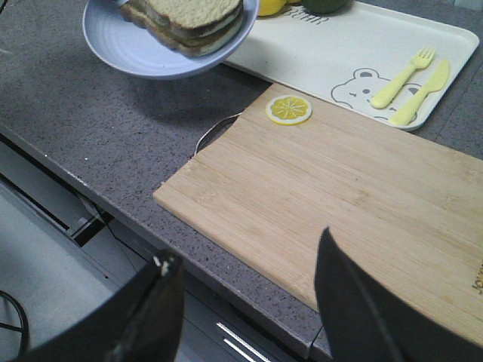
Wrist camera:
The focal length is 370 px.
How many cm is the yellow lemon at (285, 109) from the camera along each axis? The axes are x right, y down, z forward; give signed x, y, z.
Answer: (5.9, -7.9, 47.2)
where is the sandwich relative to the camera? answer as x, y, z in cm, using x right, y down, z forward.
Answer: (-5.2, -16.9, 43.9)
